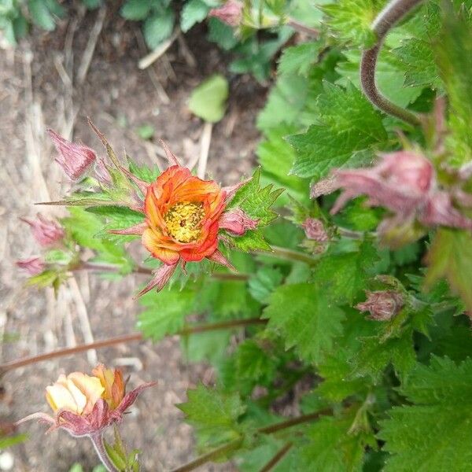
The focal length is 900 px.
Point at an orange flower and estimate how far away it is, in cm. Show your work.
Position in the image: (184, 219)
Edges: (140, 293), (239, 183)
Apparent span = √((239 − 140)² + (293 − 183)²) = 148 px
Actual span ≈ 5.0 cm
Distance from the camera = focal length × actual span ÷ apparent span = 900 × 5.0 ÷ 148 = 30.4 cm
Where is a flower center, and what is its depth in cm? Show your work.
Position in the image: (185, 221)
Edges: (178, 241), (191, 203)
Apparent span = √((191 − 178)² + (241 − 203)²) = 40 px
Actual span ≈ 1.4 cm
Distance from the camera = focal length × actual span ÷ apparent span = 900 × 1.4 ÷ 40 = 31.5 cm
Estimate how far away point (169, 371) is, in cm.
52.0
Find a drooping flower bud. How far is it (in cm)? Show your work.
Position in the image: (87, 402)
Edges: (18, 422), (153, 383)
Apparent span = √((153 − 18)² + (422 − 383)²) = 141 px
Actual span ≈ 5.1 cm
Distance from the camera = focal length × actual span ÷ apparent span = 900 × 5.1 ÷ 141 = 32.6 cm
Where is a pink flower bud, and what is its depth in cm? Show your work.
Position in the image: (72, 156)
Edges: (47, 130), (86, 170)
Apparent span = √((86 − 47)² + (170 − 130)²) = 56 px
Actual span ≈ 1.9 cm
Distance from the camera = focal length × actual span ÷ apparent span = 900 × 1.9 ÷ 56 = 30.5 cm
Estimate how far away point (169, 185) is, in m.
0.296
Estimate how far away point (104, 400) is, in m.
0.319
